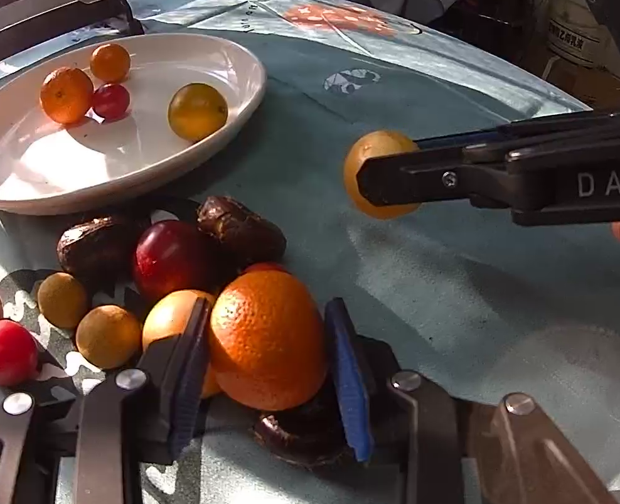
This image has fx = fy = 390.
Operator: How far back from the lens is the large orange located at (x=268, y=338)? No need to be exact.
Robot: 0.10 m, roughly.
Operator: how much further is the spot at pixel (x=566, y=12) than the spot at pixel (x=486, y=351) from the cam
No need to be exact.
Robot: About 0.71 m further away.
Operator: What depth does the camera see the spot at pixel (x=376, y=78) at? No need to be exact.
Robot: About 0.29 m from the camera.
